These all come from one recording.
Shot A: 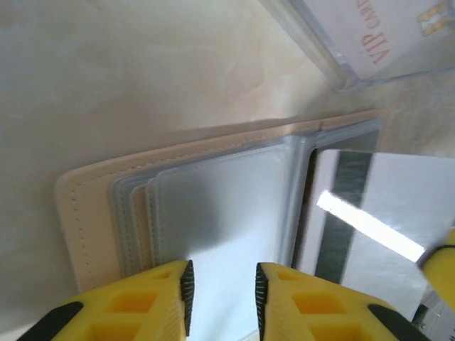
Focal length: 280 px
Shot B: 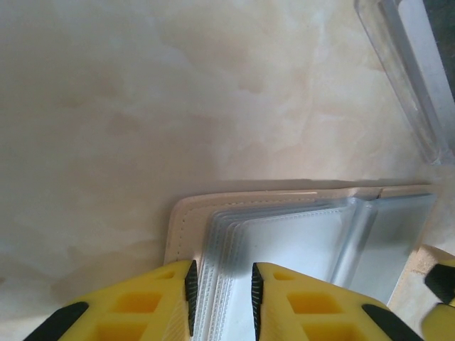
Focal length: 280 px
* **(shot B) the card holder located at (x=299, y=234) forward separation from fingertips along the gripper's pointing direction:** 0.026 m
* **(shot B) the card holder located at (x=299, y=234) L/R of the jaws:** right
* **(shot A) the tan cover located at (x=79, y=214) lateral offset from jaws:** left 0.040 m
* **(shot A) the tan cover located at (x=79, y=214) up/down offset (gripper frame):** up 0.028 m
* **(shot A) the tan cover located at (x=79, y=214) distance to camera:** 0.077 m
